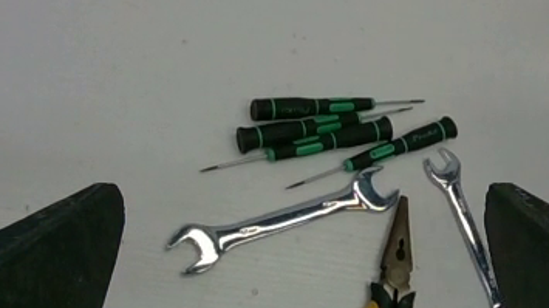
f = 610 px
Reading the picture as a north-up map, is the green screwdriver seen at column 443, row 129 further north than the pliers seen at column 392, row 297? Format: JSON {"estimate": "yes"}
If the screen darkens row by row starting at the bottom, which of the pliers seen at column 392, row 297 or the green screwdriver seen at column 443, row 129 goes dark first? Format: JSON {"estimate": "the pliers"}
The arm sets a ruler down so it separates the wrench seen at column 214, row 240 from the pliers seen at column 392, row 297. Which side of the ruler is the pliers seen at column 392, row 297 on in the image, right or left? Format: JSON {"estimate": "right"}
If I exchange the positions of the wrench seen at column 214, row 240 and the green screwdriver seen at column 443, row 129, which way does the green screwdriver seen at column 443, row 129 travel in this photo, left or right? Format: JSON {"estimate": "left"}
